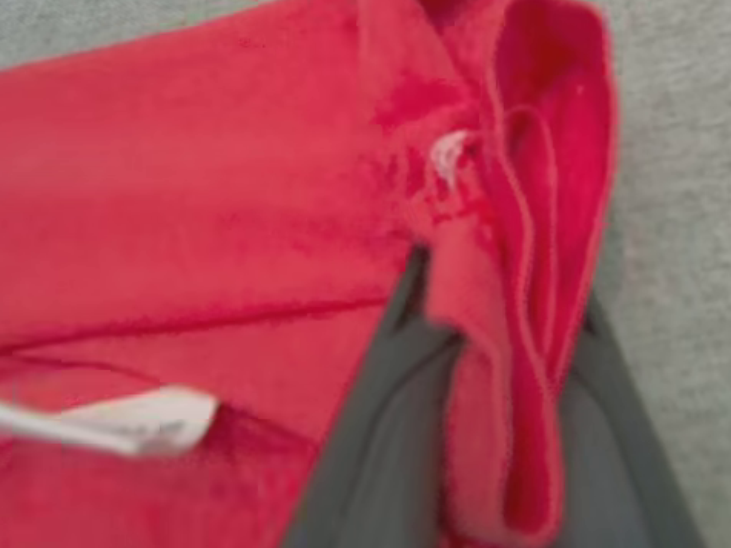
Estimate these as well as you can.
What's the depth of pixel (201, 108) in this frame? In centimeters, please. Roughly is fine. 13 centimeters
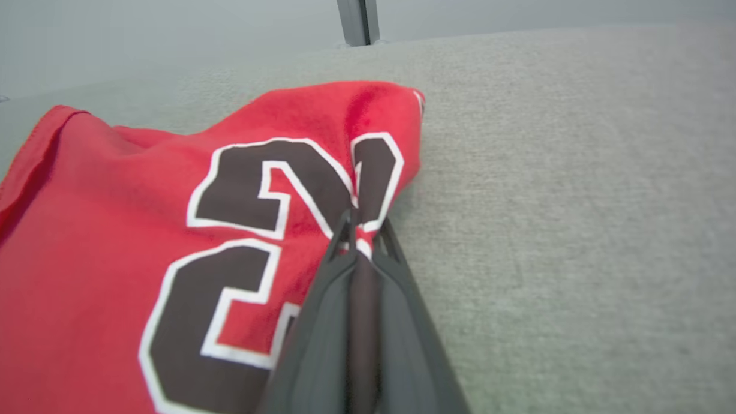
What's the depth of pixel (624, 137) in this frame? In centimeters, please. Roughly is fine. 14 centimeters
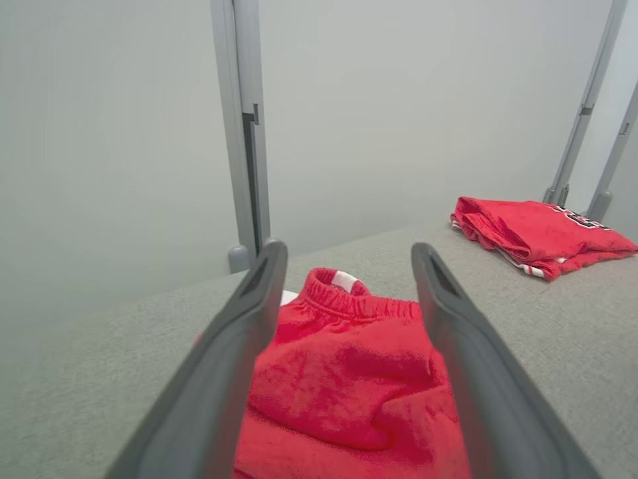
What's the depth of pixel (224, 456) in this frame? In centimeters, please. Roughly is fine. 6 centimeters
